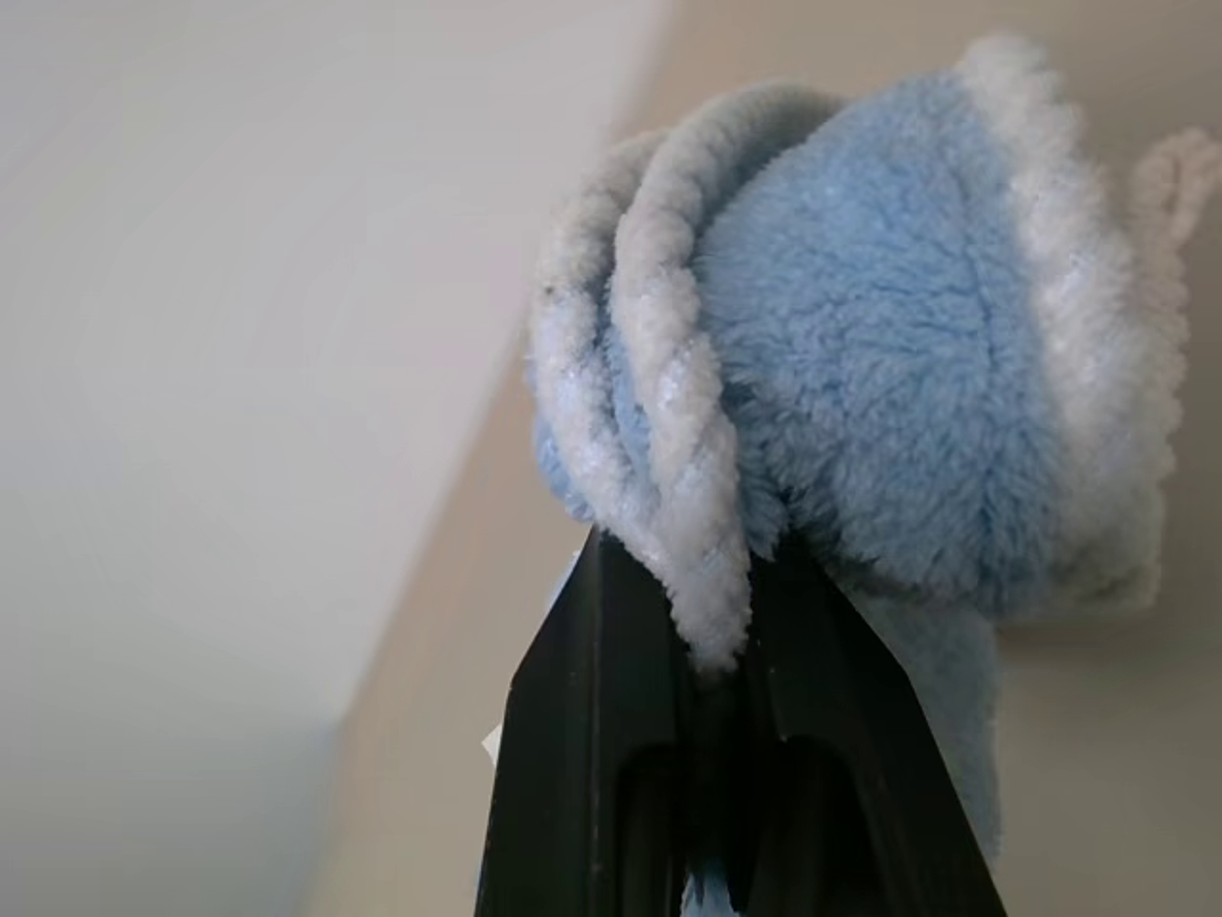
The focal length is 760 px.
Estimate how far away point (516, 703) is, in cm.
6.1
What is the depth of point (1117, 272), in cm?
6.4
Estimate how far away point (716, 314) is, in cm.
7.2
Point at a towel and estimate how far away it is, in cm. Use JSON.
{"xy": [900, 365], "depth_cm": 6.8}
